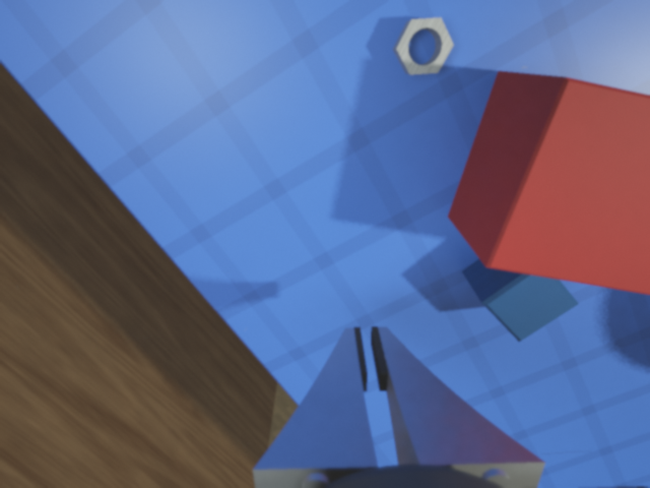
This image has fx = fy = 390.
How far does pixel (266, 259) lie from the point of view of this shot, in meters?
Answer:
0.171 m.
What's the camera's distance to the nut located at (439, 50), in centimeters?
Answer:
Roughly 13.0 cm from the viewpoint.
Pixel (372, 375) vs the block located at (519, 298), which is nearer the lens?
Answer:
The block located at (519, 298) is in front.
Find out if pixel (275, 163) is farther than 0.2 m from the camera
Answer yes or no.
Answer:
no
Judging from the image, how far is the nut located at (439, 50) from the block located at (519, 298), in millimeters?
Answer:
That's roughly 93 mm.
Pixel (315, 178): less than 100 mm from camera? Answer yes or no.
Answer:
no
